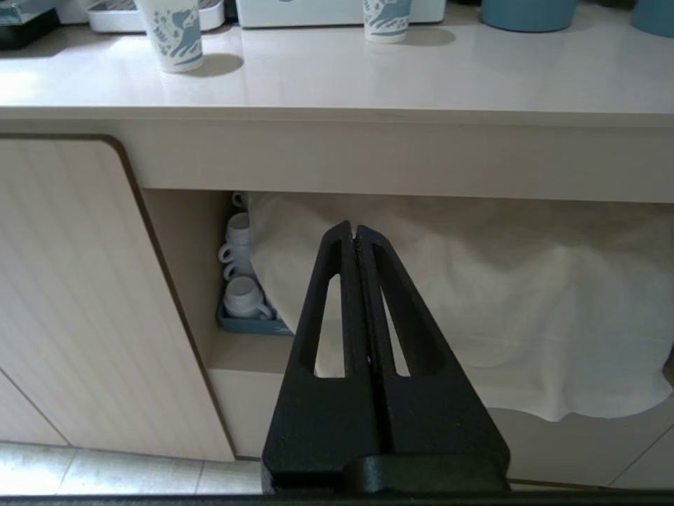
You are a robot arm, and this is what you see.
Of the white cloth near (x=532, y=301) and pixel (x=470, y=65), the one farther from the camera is the white cloth near (x=532, y=301).
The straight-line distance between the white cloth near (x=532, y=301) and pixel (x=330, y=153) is 43.9 cm.
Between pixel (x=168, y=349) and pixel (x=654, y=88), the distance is 73.0 cm.
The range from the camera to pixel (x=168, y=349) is 73.9 cm.
